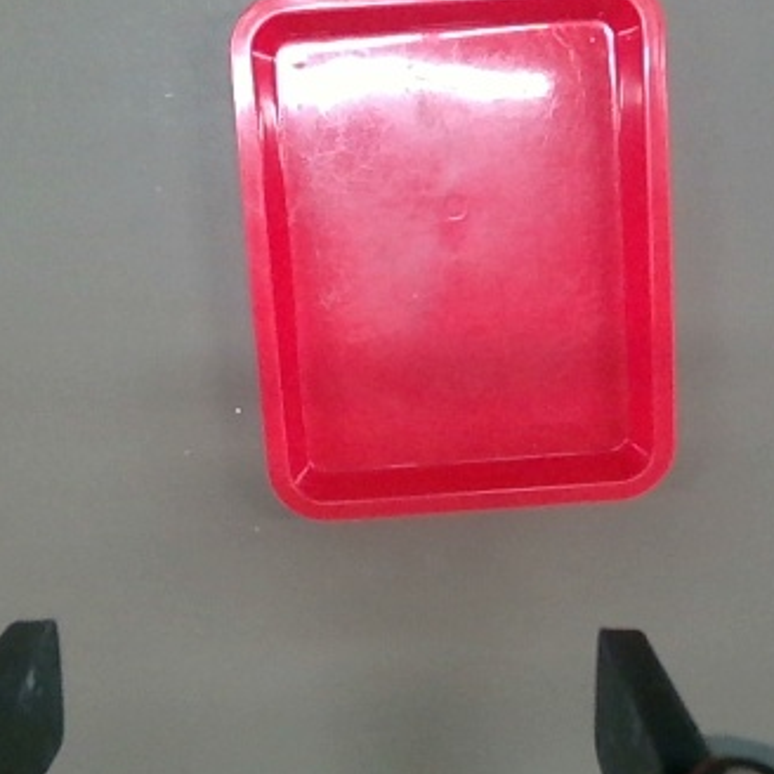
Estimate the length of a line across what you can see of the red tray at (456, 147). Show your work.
Actual size: about 25.8 cm
Edge pixels: (251, 260), (665, 230)
Size in the image = sqrt((665 - 251)^2 + (260 - 230)^2) = 415 px
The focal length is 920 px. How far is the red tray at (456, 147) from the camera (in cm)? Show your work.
Depth = focal length * actual size / size in the image = 920 * 25.8 / 415 = 57.2 cm
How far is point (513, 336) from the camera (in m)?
0.606
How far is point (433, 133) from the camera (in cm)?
58.6
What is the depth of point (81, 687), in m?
0.641
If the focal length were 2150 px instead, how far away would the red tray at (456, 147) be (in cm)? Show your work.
Depth = focal length * actual size / size in the image = 2150 * 25.8 / 415 = 133.7 cm
